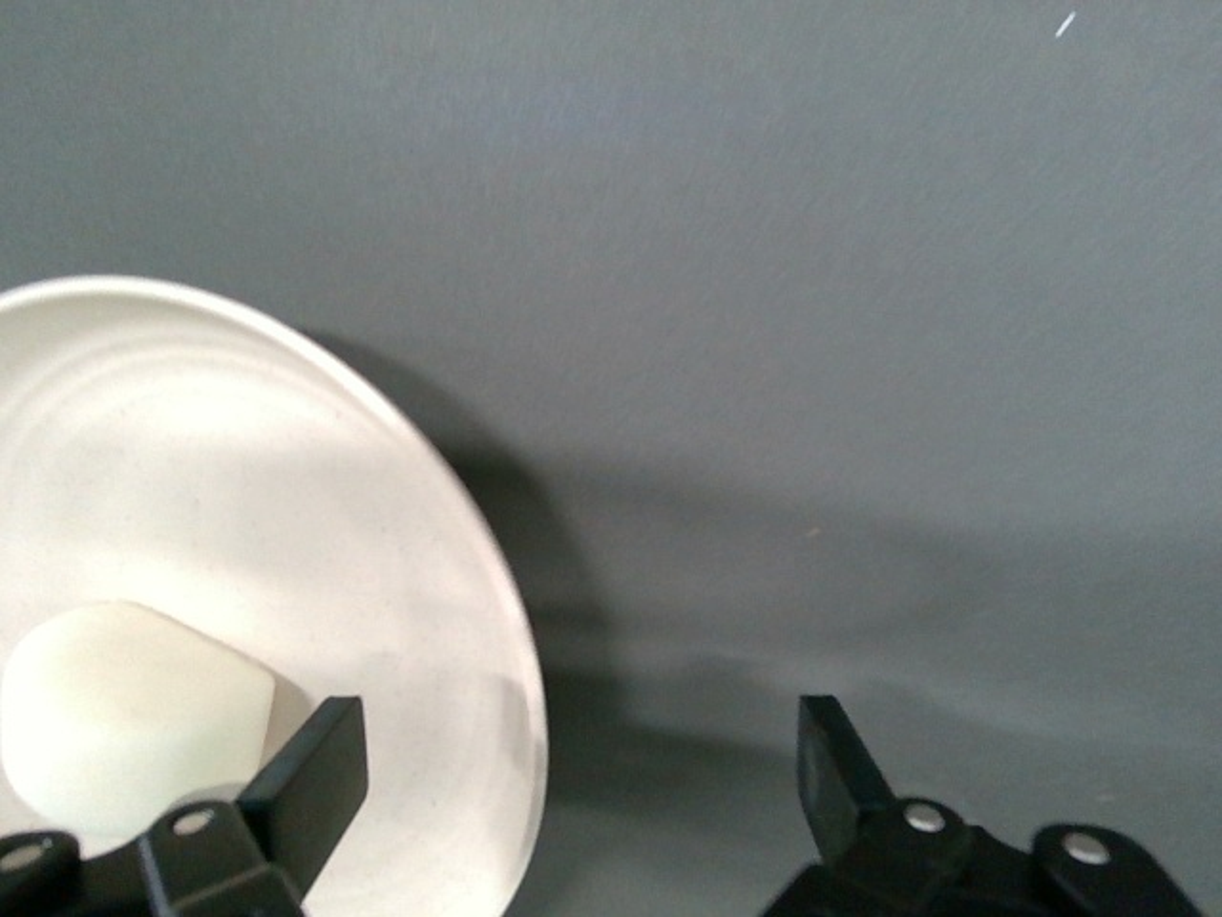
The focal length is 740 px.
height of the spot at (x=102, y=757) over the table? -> 24 mm
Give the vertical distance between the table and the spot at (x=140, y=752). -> 21 mm
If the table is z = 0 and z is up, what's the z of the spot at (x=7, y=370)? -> 20 mm
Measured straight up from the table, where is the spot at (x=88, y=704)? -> 21 mm
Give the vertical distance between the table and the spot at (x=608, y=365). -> 0 mm
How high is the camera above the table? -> 168 mm
